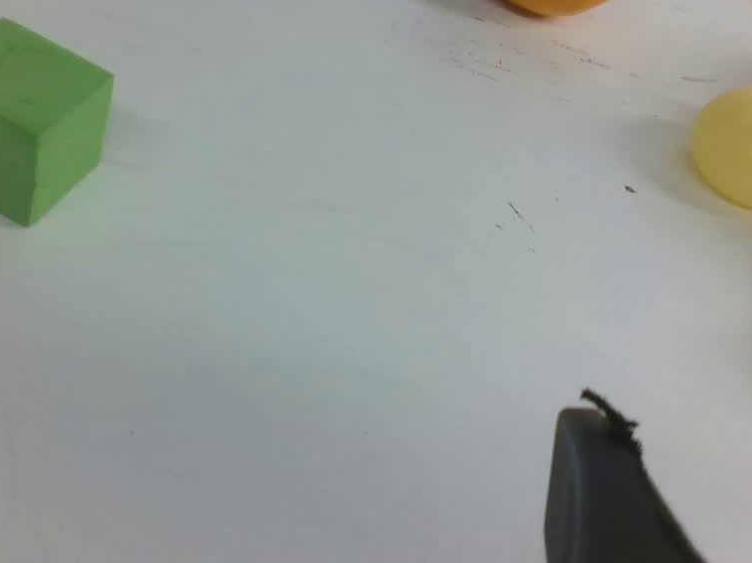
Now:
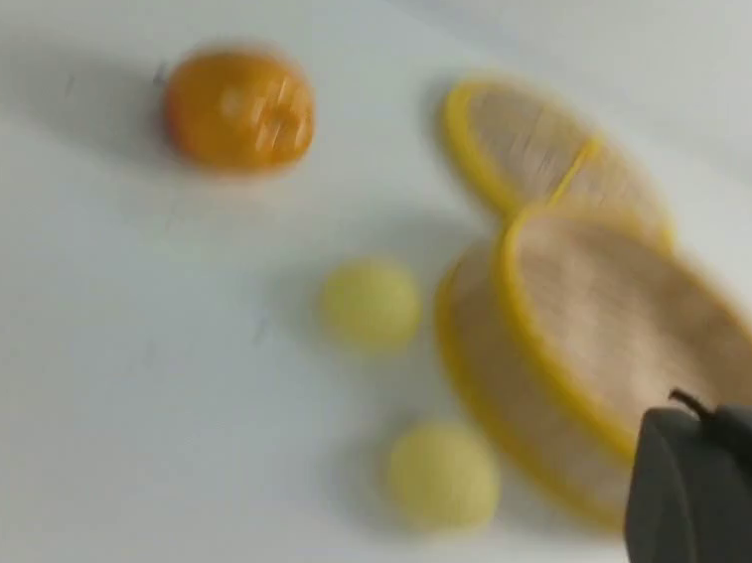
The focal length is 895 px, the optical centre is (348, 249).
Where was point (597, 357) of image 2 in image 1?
out of view
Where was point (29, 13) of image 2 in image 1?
out of view
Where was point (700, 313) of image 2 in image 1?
out of view
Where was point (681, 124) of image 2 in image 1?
out of view
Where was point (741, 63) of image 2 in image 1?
out of view
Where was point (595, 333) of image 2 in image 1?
out of view
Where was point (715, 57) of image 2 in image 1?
out of view
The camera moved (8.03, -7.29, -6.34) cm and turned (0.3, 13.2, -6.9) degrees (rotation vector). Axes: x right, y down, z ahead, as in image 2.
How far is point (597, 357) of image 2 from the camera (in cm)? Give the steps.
Same point in image 1: out of view, so can't triangulate
Depth ≈ 51.0 cm
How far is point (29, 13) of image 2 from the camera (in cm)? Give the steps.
Same point in image 1: out of view, so can't triangulate
Depth ≈ 52.0 cm
